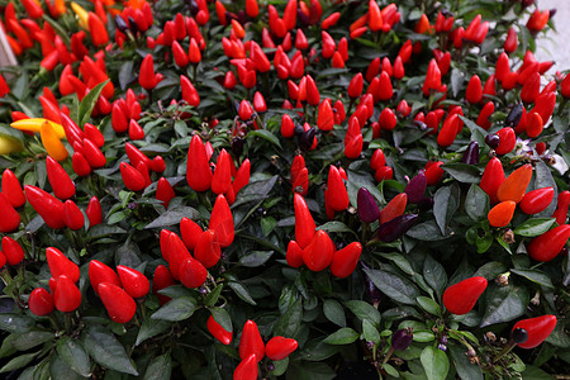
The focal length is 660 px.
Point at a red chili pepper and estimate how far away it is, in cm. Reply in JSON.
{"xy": [303, 222], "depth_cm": 34.5}
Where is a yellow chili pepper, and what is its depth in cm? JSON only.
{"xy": [38, 126], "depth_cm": 42.8}
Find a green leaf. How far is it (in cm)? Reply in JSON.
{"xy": [394, 286], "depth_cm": 35.7}
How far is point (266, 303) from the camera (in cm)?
39.3
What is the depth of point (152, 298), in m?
0.35
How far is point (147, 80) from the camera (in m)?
0.47
